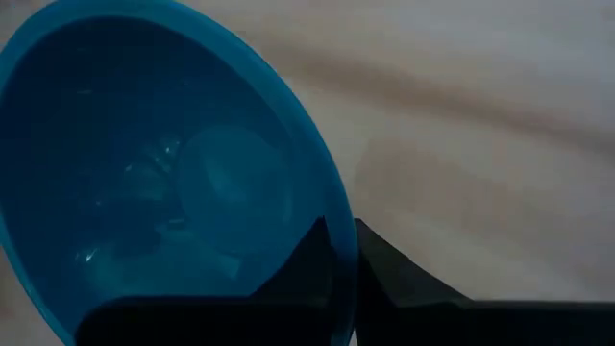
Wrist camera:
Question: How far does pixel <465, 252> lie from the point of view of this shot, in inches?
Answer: That's 7.9 in.

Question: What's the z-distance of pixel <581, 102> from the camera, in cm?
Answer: The camera is 20.2 cm from pixel <581, 102>.

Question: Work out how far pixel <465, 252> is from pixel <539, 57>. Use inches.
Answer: ~5.7 in

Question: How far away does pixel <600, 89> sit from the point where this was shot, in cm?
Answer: It's roughly 20.1 cm from the lens.

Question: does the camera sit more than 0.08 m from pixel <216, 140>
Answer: Yes.

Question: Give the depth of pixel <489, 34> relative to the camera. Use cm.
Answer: Approximately 23.0 cm.

